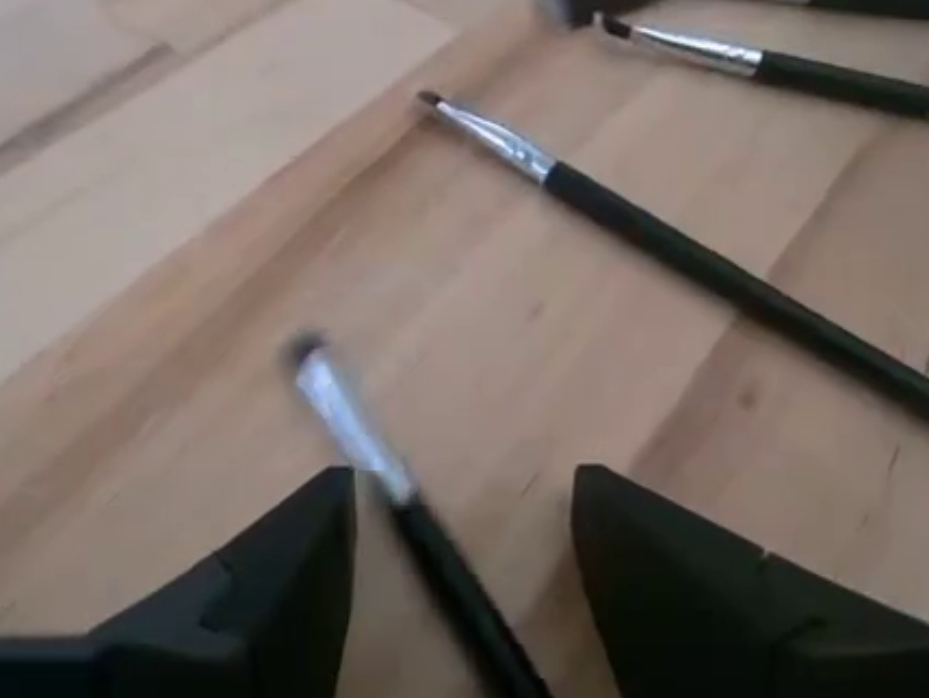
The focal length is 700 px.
### Hit the silver ferrule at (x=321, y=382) sideways toward the farthest side edge of the frame. Which way is that, left or right?
right

### To move the silver ferrule farther from the frame's centre, would a right or left pan of the camera help?
right

